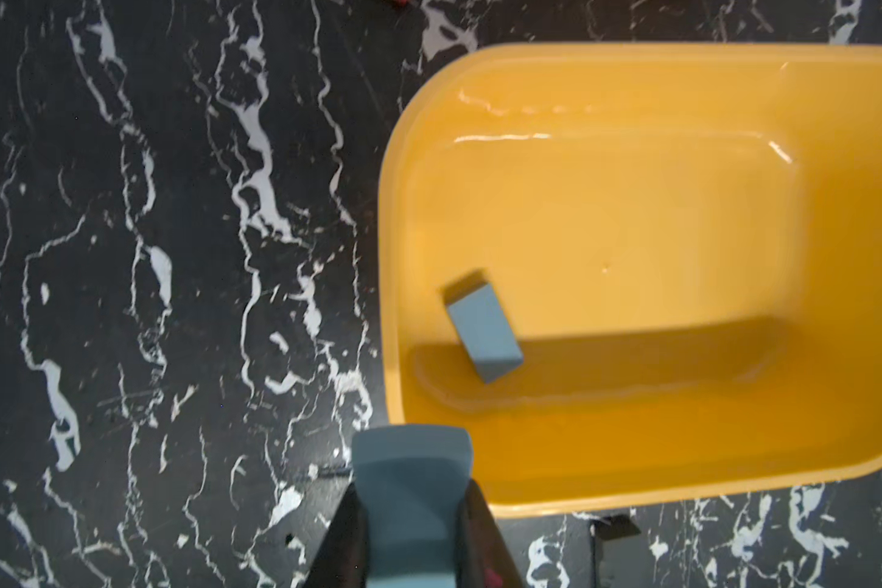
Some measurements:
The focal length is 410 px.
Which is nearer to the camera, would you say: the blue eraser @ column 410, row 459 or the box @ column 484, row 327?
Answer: the blue eraser
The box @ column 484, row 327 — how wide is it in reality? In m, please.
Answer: 0.025 m
